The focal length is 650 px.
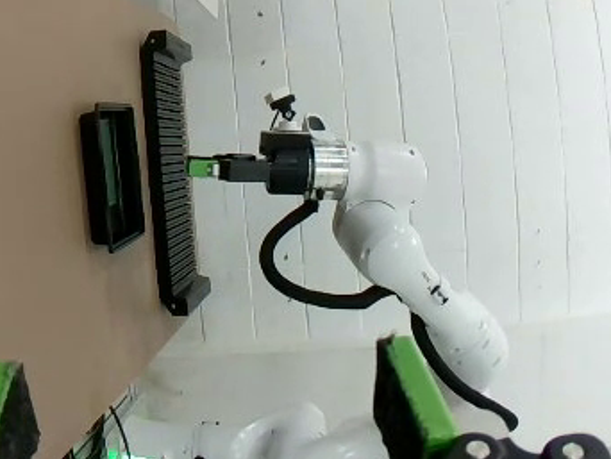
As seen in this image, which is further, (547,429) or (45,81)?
(547,429)

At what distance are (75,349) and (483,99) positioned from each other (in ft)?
5.95

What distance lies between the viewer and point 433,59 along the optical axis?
7.128 feet

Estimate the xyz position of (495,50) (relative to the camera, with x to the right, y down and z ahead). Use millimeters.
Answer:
(682, -610, 2150)

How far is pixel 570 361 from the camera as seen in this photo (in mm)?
2251

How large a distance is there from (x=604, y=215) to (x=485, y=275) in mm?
503

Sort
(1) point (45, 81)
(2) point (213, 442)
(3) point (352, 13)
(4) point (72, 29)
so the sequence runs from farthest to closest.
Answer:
(3) point (352, 13) → (2) point (213, 442) → (4) point (72, 29) → (1) point (45, 81)

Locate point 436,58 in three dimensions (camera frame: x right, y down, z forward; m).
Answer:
(0.468, -0.586, 2.169)

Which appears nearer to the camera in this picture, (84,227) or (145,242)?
(84,227)

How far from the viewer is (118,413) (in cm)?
118.4

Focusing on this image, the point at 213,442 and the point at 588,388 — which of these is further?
the point at 588,388

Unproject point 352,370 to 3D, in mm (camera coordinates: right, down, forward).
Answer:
(175, 505, 2279)

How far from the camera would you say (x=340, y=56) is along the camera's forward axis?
2194 mm

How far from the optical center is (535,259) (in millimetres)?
2254

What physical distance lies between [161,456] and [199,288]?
334 mm

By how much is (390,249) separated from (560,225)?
5.267ft

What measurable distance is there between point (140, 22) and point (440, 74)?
4.600ft

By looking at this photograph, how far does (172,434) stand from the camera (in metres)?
1.19

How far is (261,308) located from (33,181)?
1736mm

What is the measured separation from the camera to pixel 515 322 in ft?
7.49

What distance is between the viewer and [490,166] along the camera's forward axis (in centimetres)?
221.7

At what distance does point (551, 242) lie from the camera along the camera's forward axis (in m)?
2.24

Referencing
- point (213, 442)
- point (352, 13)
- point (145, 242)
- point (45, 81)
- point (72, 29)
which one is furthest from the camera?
point (352, 13)
